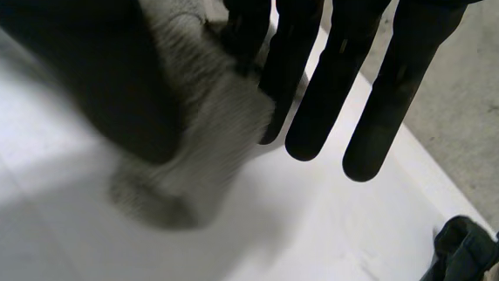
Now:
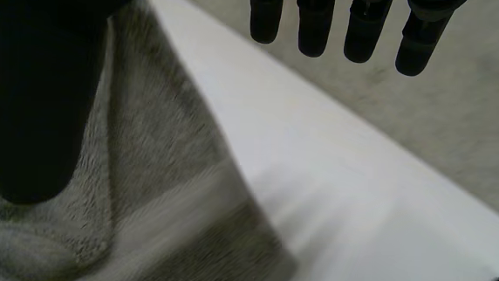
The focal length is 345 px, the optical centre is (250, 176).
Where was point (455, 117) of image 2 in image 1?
[445, 83]
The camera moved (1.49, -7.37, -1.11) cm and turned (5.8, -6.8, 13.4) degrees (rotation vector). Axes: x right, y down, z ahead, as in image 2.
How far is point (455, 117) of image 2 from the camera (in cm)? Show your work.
Same point in image 1: (445, 83)
Lens distortion: small
Without the rotation = (445, 83) rotated by (-5.8, 6.8, -13.4) degrees = (471, 65)
Disparity in y = 65 - 117 = -52 px
Pixels from centre = 65 - 176 = -111 px
Depth = (focal length * move down - pixels from centre * move ahead) / disparity = (345 * (-7.37) - (-111) * (-1.11)) / (-52) = (-2542.65 - 123.21) / (-52) = -2665.86 / (-52) = 51.3 cm
